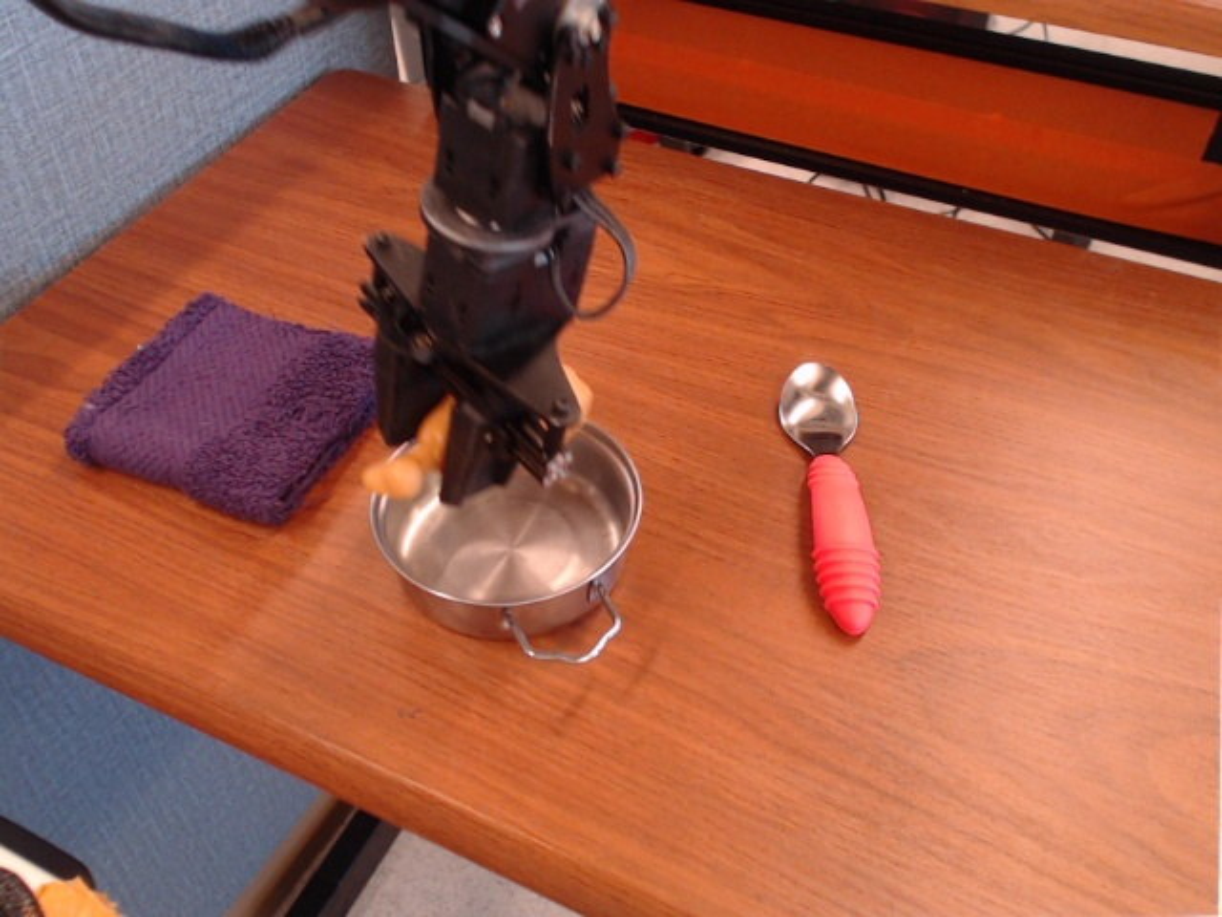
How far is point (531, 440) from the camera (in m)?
0.361
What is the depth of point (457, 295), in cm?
34.6
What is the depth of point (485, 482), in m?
0.400
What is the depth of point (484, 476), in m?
0.396
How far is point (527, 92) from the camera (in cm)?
31.5
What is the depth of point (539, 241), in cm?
33.2
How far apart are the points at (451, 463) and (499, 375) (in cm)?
4.3
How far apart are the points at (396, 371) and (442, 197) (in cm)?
7.5
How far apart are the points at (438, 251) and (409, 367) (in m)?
0.057
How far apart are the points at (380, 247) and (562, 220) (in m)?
0.074
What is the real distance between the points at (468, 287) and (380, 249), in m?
0.057
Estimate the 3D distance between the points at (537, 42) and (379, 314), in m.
0.133
